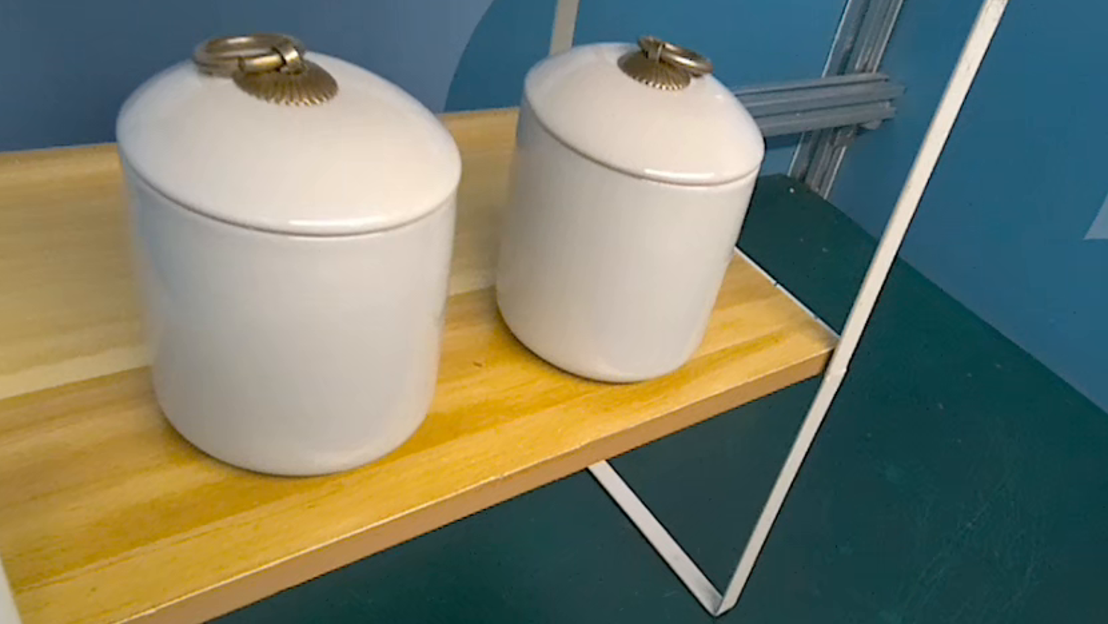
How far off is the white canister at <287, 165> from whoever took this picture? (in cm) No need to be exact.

19 cm

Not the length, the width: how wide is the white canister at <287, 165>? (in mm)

70 mm

